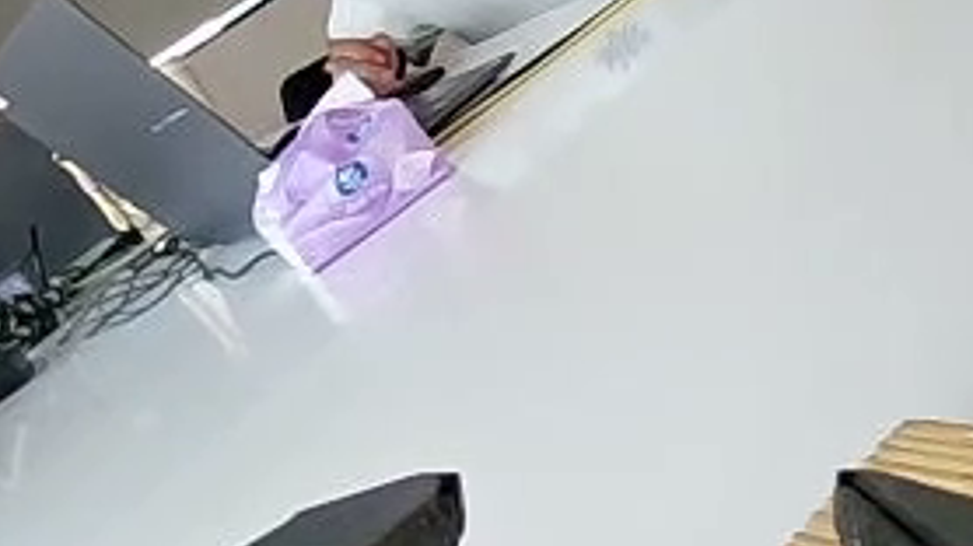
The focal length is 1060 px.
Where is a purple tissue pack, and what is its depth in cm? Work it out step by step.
Location: (358, 166)
Opposite edges: (263, 233), (415, 120)
Size in the image = sqrt((415 - 263)^2 + (233 - 120)^2) = 189 px
Physical size: about 12.3 cm
Depth = focal length * physical size / size in the image = 1060 * 12.3 / 189 = 69.0 cm
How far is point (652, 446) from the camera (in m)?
0.273
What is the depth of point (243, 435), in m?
0.480
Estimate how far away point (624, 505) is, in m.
0.259
